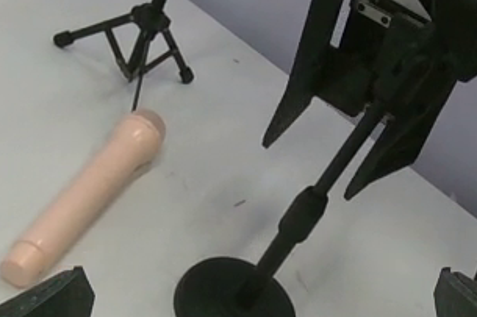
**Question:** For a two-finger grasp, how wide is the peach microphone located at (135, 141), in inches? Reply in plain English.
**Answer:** The peach microphone located at (135, 141) is roughly 1.3 in across.

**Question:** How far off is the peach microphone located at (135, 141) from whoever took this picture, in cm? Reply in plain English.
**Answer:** Seen from the camera, the peach microphone located at (135, 141) lies at a depth of 57.0 cm.

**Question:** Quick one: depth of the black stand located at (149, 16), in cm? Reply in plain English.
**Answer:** The black stand located at (149, 16) is at a depth of 63.4 cm.

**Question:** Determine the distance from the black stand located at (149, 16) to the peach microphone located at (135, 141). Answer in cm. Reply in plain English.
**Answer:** The estimated distance from the peach microphone located at (135, 141) to the black stand located at (149, 16) is 15.2 cm.

